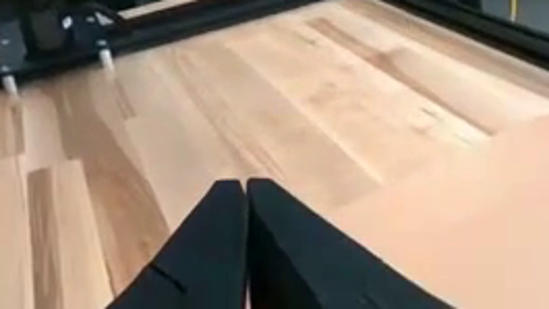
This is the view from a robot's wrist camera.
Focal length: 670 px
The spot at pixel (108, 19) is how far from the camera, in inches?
Maybe 30.2 in.
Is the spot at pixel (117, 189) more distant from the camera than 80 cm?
no
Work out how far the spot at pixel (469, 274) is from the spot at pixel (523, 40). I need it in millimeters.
Around 301 mm.
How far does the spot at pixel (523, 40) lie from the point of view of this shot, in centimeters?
Depth: 59.0 cm.
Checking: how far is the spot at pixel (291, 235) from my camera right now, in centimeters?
It's roughly 8.4 cm from the lens.
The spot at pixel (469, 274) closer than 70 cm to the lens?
yes
